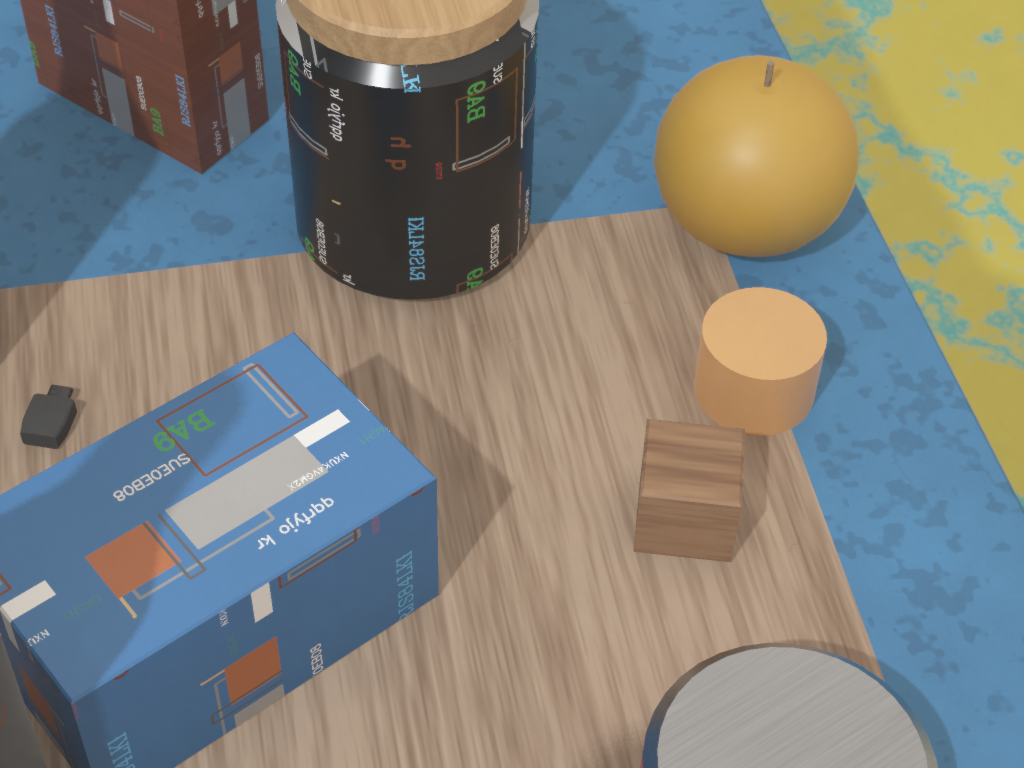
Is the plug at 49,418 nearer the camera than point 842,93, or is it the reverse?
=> the plug at 49,418
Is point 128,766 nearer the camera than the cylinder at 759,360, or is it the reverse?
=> point 128,766
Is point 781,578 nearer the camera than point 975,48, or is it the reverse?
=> point 781,578
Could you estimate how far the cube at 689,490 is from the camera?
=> 23.5 inches
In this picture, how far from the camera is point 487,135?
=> 25.0 inches
